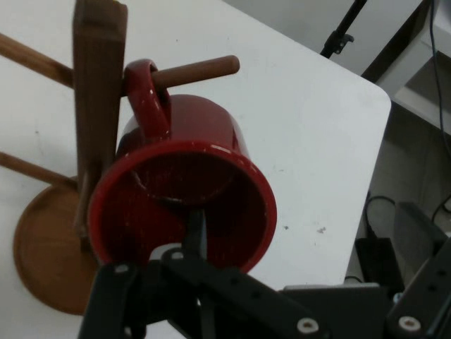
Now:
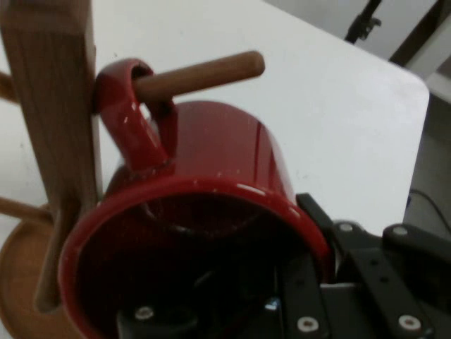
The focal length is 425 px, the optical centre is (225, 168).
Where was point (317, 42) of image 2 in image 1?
[294, 55]
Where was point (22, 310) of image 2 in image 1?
[36, 270]
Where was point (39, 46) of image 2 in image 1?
[96, 48]
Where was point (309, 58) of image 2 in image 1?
[286, 69]
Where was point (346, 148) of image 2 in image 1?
[316, 147]
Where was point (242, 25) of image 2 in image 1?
[228, 37]
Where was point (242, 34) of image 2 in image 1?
[229, 45]
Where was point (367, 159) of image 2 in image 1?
[333, 158]
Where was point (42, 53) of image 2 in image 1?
[97, 53]
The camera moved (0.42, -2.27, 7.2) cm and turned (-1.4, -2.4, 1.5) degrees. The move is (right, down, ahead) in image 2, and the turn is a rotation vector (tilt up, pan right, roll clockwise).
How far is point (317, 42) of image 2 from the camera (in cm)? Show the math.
In image 1: (294, 55)
Lens distortion: small
Corrected for the turn = (294, 55) rotated by (1.4, 2.4, -1.5) degrees = (310, 41)
Shift in x = 310 - 317 = -7 px, too small to triangulate
Estimated depth ~ 59.4 cm
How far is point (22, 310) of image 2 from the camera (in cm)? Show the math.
In image 1: (36, 270)
Lens distortion: small
Corrected for the turn = (36, 270) rotated by (1.4, 2.4, -1.5) degrees = (60, 262)
Shift in y = 262 - 310 = -48 px
Pixels from centre = 262 - 168 = 94 px
Depth = (focal length * move down - pixels from centre * move ahead) / shift = (425 * (-2.27) - 94 * 7.2) / (-48) = (-964.75 - 676.8) / (-48) = -1641.55 / (-48) = 34.2 cm
